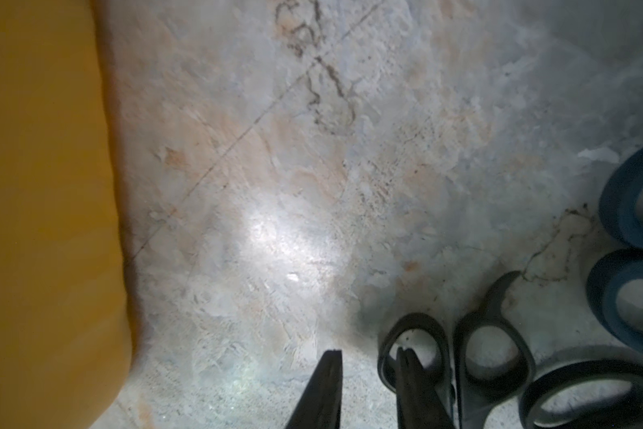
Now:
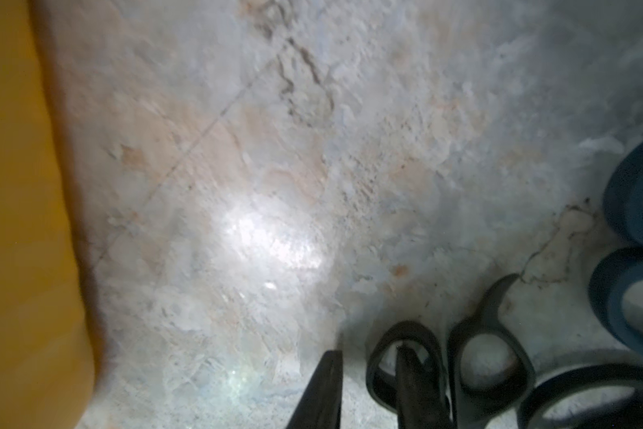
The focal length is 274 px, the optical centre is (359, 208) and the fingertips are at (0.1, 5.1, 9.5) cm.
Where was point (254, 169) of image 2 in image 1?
[282, 171]
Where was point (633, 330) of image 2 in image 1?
[629, 328]
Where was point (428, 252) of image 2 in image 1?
[437, 249]
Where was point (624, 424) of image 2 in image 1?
[620, 418]
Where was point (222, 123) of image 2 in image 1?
[256, 129]
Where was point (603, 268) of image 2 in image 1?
[599, 268]
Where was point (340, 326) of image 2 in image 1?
[354, 316]
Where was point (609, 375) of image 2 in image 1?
[606, 370]
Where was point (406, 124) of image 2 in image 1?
[419, 134]
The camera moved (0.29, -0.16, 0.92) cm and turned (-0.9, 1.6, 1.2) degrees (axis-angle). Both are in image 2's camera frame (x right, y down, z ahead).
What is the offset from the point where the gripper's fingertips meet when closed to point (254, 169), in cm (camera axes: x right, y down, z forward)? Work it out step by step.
Same point in image 1: (282, 171)
Lens distortion: small
With the camera's turn undone = (282, 171) rotated by (0.9, -1.6, -1.2) degrees = (273, 168)
Disparity in x = 273 - 254 = 19 px
Pixels from centre = 273 - 359 = -86 px
Depth = (focal length * move right - pixels from centre * move ahead) / disparity = (274 * 0.29 - (-86) * 0.92) / 19 = (79.46 - (-79.12)) / 19 = 158.58 / 19 = 8.3 cm
Right of the camera = (x - centre x) * depth / focal length = (254 - 359) * 8.3 / 274 = -3.2 cm
Down from the camera = (y - centre y) * depth / focal length = (169 - 208) * 8.3 / 274 = -1.2 cm
From the fingertips = (right, down, depth) - fingertips = (-3.2, -1.2, 8.3) - (0.1, 5.1, 9.5) = (-3.3, -6.3, -1.2) cm
Would the fingertips close on that exact spot? no
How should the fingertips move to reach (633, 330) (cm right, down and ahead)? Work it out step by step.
Same point in image 1: (629, 328)
Lens distortion: small
With the camera's turn undone = (629, 328) rotated by (0.9, -1.6, -1.2) degrees = (615, 314)
Disparity in x = 615 - 633 = -18 px
Pixels from centre = 615 - 359 = 256 px
Depth = (focal length * move right - pixels from centre * move ahead) / disparity = (274 * 0.29 - 256 * 0.92) / (-18) = (79.46 - 235.52) / (-18) = -156.06 / (-18) = 8.7 cm
Right of the camera ≈ 8.7 cm
Down from the camera ≈ 3.6 cm
From the fingertips = (right, down, depth) - fingertips = (8.7, 3.6, 8.7) - (0.1, 5.1, 9.5) = (8.6, -1.5, -0.8) cm
Would the fingertips close on that exact spot? no
